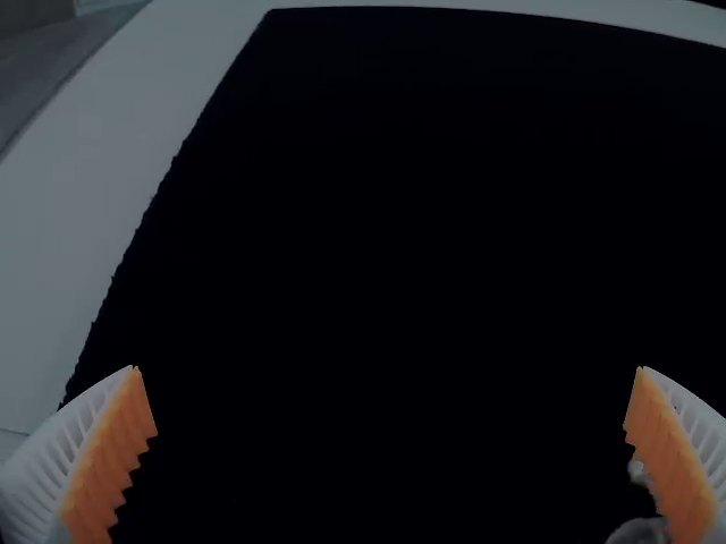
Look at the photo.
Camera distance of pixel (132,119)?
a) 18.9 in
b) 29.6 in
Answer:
a) 18.9 in
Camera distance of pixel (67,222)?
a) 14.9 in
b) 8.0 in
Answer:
a) 14.9 in
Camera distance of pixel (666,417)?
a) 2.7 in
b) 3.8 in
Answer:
b) 3.8 in
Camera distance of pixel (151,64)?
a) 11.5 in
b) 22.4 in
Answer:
b) 22.4 in
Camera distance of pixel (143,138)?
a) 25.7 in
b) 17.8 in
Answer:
b) 17.8 in
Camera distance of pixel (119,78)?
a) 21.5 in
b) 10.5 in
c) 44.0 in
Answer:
a) 21.5 in
